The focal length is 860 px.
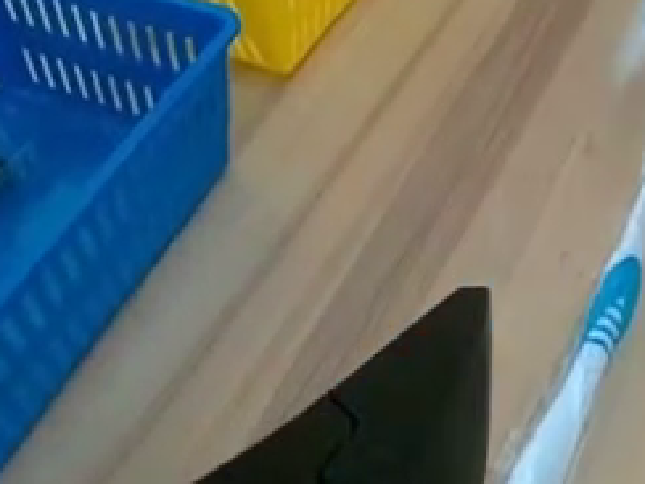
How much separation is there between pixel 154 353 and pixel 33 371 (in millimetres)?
33

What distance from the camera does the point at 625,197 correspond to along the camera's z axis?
26.7 centimetres

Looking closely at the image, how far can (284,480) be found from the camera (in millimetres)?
65

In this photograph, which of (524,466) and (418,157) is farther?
(418,157)

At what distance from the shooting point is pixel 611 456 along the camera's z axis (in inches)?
8.70

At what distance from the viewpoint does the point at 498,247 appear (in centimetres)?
26.4

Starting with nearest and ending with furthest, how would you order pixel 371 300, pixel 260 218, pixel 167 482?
pixel 167 482 → pixel 371 300 → pixel 260 218

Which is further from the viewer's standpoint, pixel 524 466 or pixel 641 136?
pixel 641 136

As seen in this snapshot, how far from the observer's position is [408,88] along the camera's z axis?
30.8 cm

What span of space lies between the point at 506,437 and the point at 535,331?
0.03 meters

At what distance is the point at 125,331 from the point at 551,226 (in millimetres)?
130

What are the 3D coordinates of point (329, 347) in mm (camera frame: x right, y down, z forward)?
(3, 30, 255)

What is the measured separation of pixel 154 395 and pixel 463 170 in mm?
116

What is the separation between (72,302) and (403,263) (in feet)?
0.30

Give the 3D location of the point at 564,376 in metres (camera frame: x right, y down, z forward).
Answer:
(0.067, 0.038, 0.234)

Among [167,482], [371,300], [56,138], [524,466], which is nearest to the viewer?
[524,466]

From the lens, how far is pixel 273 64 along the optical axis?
31.5cm

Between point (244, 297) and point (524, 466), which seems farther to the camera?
point (244, 297)

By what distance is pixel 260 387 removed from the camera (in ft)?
0.82

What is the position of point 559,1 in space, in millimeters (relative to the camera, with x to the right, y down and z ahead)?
(93, -95, 324)

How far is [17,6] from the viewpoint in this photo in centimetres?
29.9

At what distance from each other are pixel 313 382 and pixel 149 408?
4.4cm

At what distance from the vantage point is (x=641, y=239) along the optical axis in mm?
254
